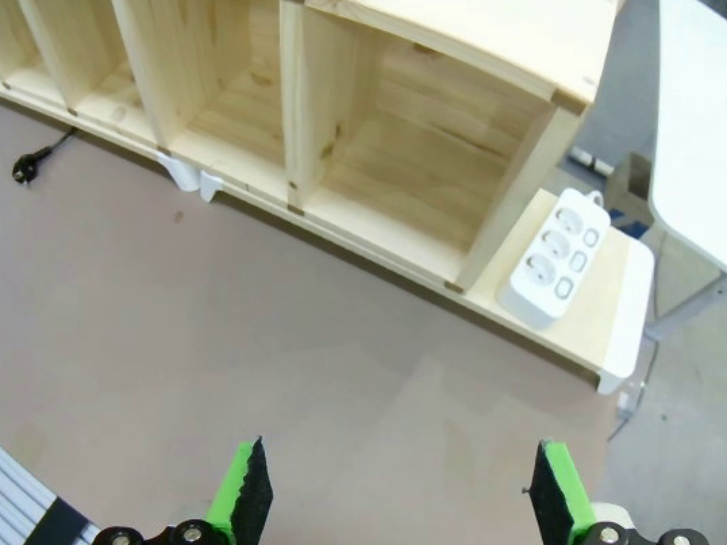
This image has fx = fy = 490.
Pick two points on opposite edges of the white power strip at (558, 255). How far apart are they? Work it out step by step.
Real span ≈ 7.0 cm
Opposite edges: (533, 239), (586, 273)
Span in pixels = √((586 − 533)² + (273 − 239)²) = 63 px
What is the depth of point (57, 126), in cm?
59.8
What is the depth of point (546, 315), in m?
0.489
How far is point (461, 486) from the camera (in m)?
0.498
